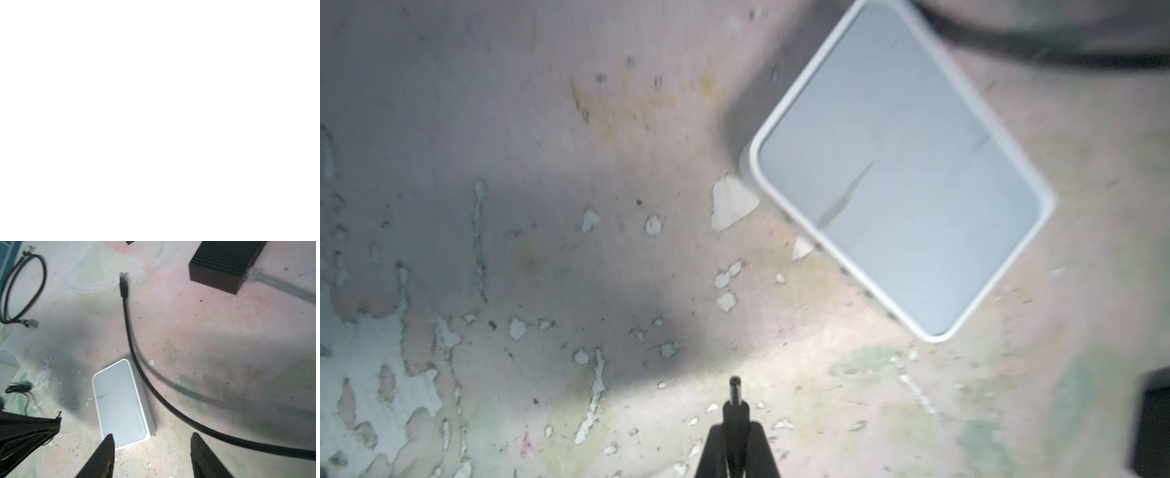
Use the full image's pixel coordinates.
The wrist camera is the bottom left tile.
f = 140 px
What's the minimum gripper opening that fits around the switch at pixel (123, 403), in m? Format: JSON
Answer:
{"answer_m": 0.075}
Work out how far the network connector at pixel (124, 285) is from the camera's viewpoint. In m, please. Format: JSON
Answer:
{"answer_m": 0.241}
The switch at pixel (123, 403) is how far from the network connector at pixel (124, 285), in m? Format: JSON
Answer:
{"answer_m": 0.183}
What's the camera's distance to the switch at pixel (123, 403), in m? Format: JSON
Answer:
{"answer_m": 0.186}
